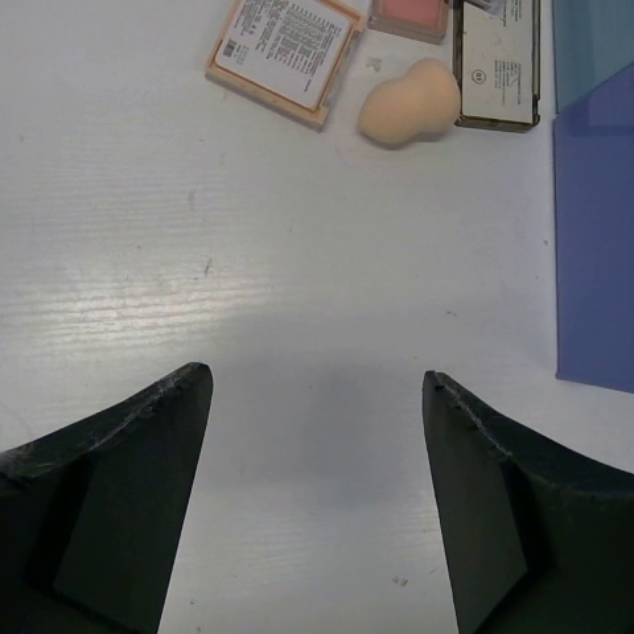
1. Which side would I find the peach egg-shaped sponge on relative to my fingers, left or right? Reply in plain English.
Compared with the jaws, the peach egg-shaped sponge is off to the right.
2. Looking down the gripper's axis, how far ahead of the tips is the peach egg-shaped sponge? Report lengths in inches. Reply in plain English.
Along where the gripper points, the separation between its tips and the peach egg-shaped sponge is 7.1 in.
